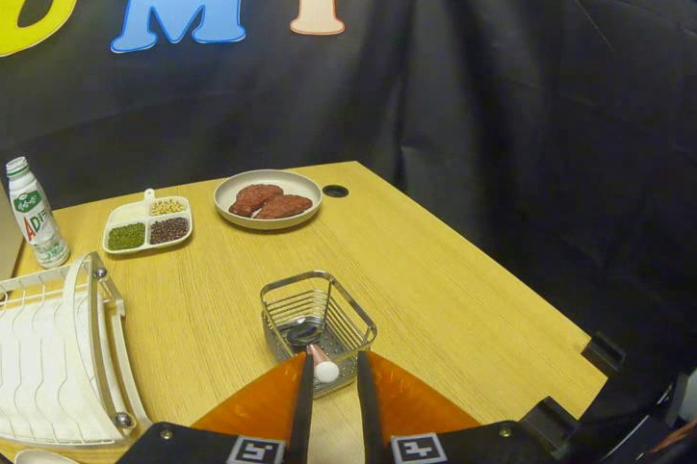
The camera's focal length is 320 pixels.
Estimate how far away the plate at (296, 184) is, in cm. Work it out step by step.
True size ≈ 19.4 cm
Edge pixels: (215, 199), (321, 199)
Size in the image = 321 − 215 = 106 px
Distance = focal length × true size ÷ size in the image = 320 × 19.4 ÷ 106 = 58.6 cm
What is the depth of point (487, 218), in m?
0.91
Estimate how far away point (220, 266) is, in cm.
41.0
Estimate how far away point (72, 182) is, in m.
0.56
